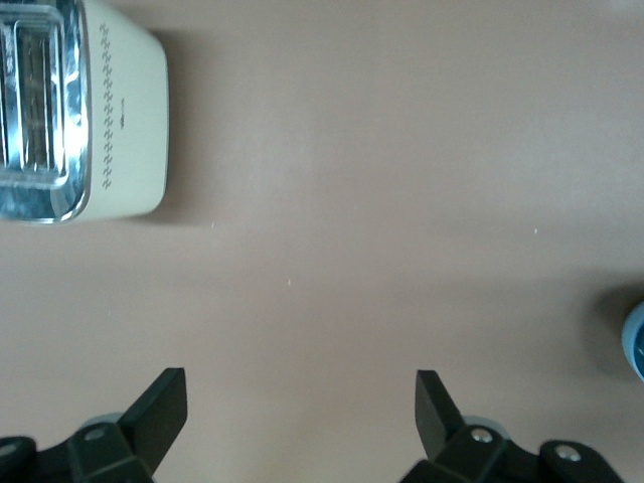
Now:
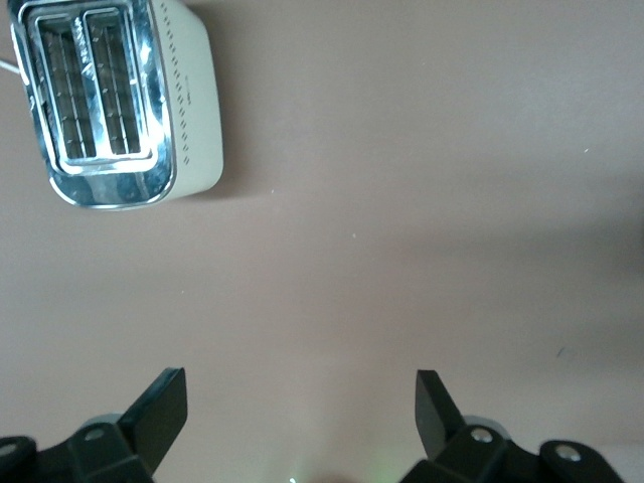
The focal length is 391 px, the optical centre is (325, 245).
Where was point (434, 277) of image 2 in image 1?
[367, 338]
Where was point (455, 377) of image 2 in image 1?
[379, 449]
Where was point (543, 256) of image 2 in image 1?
[484, 333]
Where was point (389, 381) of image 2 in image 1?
[310, 442]
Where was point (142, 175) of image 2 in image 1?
[51, 193]
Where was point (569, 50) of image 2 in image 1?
[526, 126]
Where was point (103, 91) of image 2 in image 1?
[30, 102]
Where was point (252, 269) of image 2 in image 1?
[182, 300]
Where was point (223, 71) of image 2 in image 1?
[180, 98]
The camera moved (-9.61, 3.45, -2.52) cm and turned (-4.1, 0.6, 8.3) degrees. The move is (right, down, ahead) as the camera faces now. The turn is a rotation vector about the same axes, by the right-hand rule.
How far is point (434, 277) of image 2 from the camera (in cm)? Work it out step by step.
In image 1: (367, 338)
Lens distortion: small
Without the rotation = (367, 338) rotated by (4.1, -0.6, -8.3) degrees = (373, 302)
Parallax in x = 373 - 434 = -61 px
Pixels from centre = 373 - 325 = 48 px
Depth = (focal length * move right - pixels from centre * move ahead) / parallax = (391 * (-9.61) - 48 * (-2.52)) / (-61) = (-3757.51 - (-120.96)) / (-61) = -3636.55 / (-61) = 59.6 cm
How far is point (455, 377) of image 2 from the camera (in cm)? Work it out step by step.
In image 1: (379, 449)
Lens distortion: small
Without the rotation = (379, 449) rotated by (4.1, -0.6, -8.3) degrees = (399, 405)
Parallax in x = 399 - 455 = -56 px
Pixels from centre = 399 - 325 = 74 px
Depth = (focal length * move right - pixels from centre * move ahead) / parallax = (391 * (-9.61) - 74 * (-2.52)) / (-56) = (-3757.51 - (-186.48)) / (-56) = -3571.03 / (-56) = 63.8 cm
